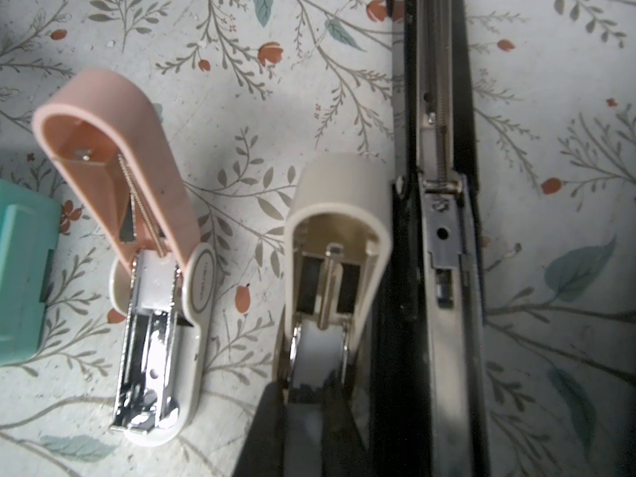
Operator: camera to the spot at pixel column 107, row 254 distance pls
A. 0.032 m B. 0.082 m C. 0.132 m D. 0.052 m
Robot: C
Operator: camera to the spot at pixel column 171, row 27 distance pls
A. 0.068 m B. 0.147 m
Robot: B
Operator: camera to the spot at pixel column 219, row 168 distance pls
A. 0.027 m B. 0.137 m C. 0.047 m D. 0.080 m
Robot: B
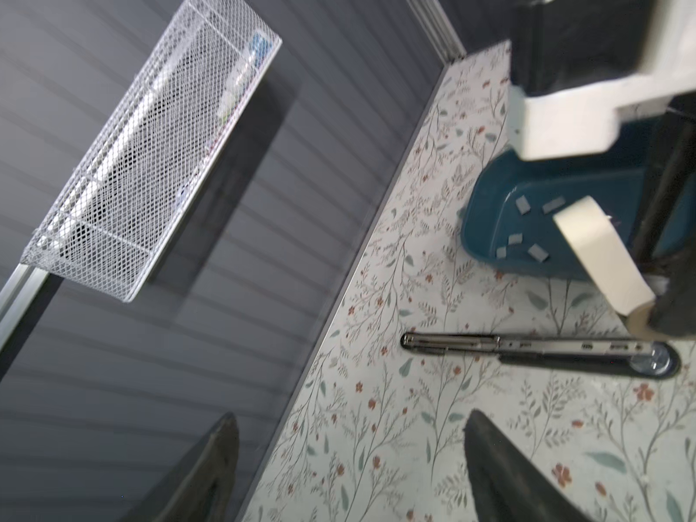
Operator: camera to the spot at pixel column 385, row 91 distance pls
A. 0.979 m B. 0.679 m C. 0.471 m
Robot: B
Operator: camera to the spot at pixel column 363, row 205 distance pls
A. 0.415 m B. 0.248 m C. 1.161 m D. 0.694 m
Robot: D
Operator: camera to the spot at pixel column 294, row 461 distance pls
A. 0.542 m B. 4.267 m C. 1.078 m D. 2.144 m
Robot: A
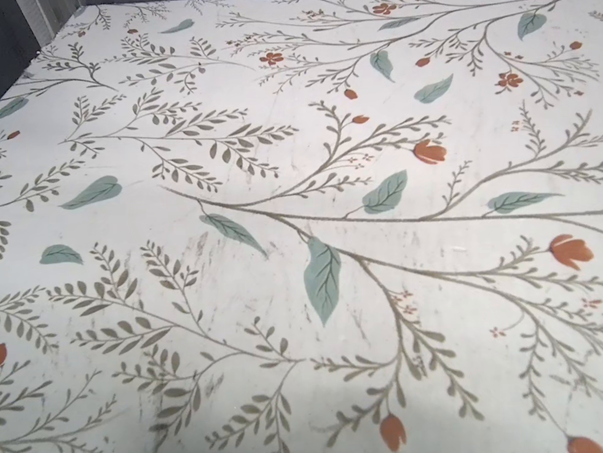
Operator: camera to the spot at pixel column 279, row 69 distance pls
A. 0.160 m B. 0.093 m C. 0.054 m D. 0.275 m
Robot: D
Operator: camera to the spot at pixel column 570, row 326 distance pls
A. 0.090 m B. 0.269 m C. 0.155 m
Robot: C
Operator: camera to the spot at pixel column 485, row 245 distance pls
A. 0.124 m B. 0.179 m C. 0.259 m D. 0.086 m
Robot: B
